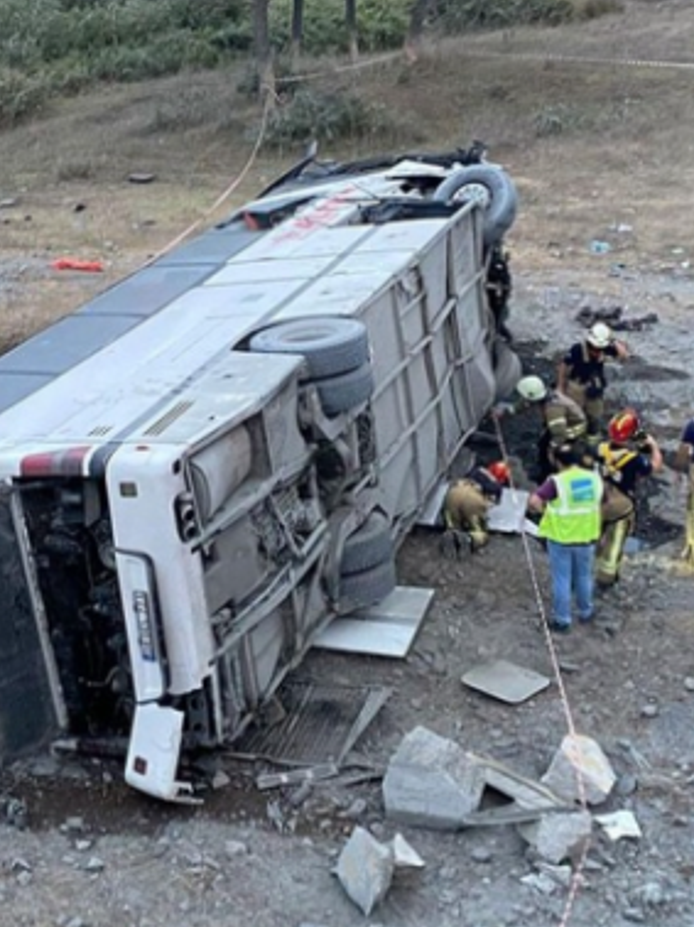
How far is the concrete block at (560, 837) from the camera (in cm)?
661.7
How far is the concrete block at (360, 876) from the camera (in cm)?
631.2
